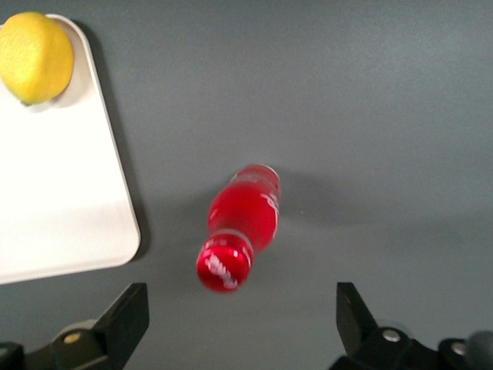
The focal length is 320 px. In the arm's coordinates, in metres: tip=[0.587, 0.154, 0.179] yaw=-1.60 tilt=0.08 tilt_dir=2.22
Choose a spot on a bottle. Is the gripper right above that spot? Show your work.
Bottle: at (243, 219)
Spot straight below the gripper: (240, 281)
Offset right in the image ≈ -0.003 m
Offset up in the image ≈ 0.021 m
Image right, in the arm's axes = (cos(yaw), sin(yaw)) = (cos(-1.60), sin(-1.60)) = (-0.029, -1.000)
Image up, in the arm's axes = (-sin(yaw), cos(yaw)) = (1.000, -0.029)
Move = offset right × image right + offset up × image up = -0.003 × (-0.029, -1.000) + 0.021 × (1.000, -0.029) = (0.021, 0.002) m
Goal = tip + move = (0.587, 0.154) + (0.021, 0.002) = (0.608, 0.156) m
Distance to move = √(0.021² + 0.002²) = 0.021 m
Lined up (within 0.02 m)? 0.021 ≥ 0.02, so no
